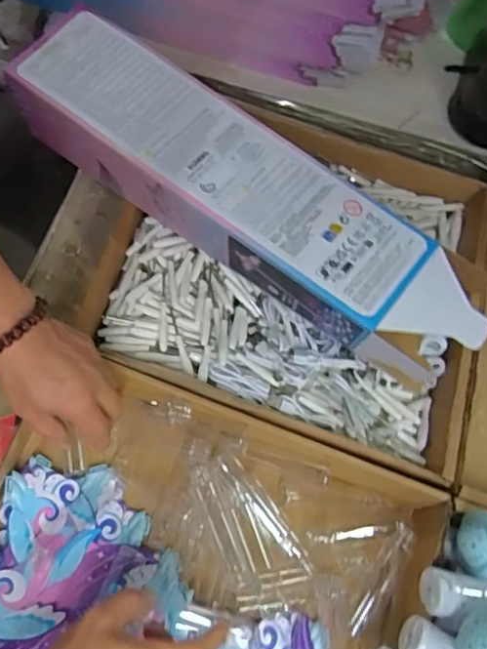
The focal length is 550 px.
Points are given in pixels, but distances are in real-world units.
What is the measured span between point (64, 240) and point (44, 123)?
0.126 meters

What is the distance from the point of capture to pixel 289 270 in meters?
0.460

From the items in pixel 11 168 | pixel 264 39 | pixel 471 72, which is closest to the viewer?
pixel 264 39

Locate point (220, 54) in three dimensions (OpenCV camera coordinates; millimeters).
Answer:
(-37, -345, 710)

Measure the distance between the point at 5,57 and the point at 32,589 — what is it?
3.284 ft

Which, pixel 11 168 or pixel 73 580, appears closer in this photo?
pixel 73 580

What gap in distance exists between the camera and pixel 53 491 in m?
0.481

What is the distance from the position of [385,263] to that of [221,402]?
0.186 m

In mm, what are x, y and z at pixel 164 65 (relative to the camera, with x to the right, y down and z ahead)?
(-79, -244, 516)

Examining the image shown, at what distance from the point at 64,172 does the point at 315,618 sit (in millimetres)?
991

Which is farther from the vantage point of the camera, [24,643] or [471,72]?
[471,72]

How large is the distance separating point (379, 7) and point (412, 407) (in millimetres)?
422

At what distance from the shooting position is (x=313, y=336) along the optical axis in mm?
589

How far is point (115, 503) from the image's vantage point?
499mm

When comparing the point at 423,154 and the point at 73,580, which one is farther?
the point at 423,154

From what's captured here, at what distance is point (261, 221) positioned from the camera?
0.471 m

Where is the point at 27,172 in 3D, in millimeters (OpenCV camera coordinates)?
(-493, -344, 1176)

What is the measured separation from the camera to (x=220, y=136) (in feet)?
1.647

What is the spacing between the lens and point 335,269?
18.15 inches

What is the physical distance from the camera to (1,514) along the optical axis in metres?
0.463

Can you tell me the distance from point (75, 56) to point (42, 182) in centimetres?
74.3

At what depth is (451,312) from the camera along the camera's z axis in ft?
1.514

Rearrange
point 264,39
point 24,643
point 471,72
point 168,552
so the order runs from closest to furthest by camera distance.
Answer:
point 24,643 < point 168,552 < point 264,39 < point 471,72
